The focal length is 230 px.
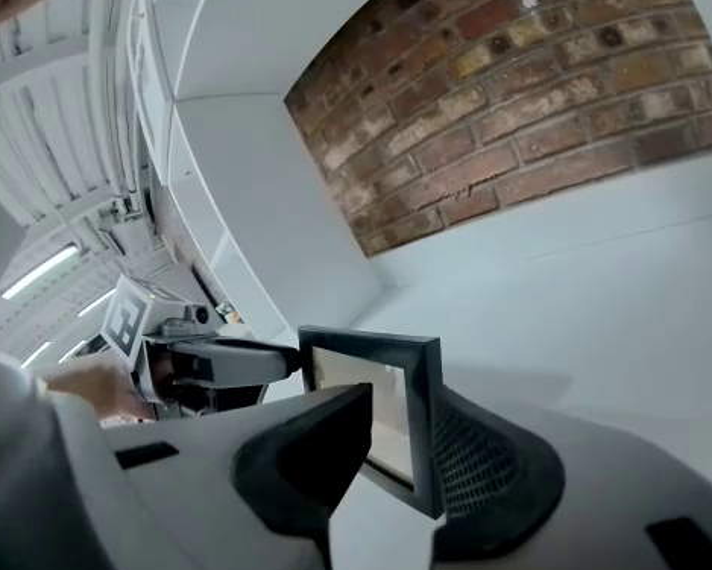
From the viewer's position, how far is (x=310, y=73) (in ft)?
1.46

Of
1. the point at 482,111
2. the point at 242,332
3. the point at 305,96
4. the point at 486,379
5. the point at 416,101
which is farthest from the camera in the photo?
the point at 242,332

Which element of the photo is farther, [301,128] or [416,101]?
[301,128]

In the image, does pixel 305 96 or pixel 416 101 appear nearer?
pixel 416 101

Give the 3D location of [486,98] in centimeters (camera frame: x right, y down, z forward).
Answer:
(20.9, -31.9, 27.7)

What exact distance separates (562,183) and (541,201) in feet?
0.32

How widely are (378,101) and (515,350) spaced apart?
50.6cm

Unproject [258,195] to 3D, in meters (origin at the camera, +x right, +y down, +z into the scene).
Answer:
(-0.175, -0.155, 0.383)

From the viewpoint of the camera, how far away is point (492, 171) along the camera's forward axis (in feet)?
1.11

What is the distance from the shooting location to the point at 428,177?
1.380 feet

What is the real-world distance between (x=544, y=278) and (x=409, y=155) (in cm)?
34.9

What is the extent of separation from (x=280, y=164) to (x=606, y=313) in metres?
0.54

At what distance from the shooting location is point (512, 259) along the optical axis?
0.32m

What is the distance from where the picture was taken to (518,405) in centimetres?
13.9

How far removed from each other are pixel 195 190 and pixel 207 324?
491mm

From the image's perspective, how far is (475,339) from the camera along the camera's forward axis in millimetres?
231

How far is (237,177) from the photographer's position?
361mm

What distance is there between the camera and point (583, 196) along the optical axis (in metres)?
0.21

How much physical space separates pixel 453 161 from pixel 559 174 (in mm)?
196

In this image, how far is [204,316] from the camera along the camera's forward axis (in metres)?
0.25

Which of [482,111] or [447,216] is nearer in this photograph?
[482,111]

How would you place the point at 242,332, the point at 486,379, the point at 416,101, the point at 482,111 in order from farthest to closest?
the point at 242,332 > the point at 416,101 > the point at 482,111 > the point at 486,379

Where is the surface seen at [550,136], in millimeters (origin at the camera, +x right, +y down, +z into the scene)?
(306, -244, 246)
